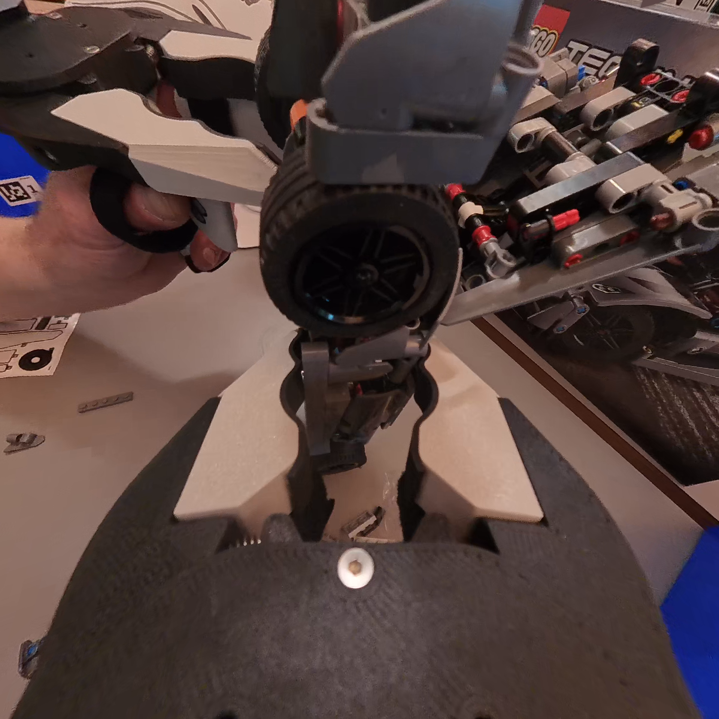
Of the surface at (484,589) and the surface at (292,118), the more distant from the viewpoint is the surface at (292,118).
The z-distance from the camera to the surface at (340,405) is 121 mm.
Measured from the camera, the surface at (648,290) is 252 mm away.
Seen from the camera, the surface at (247,700) lies at a depth of 37 mm.
By my estimate, the surface at (182,169) is 108 mm from the camera.
By my estimate, the surface at (458,494) is 65 mm from the camera.
The straight-line distance between the surface at (458,494) and the surface at (340,405) is 64 mm.
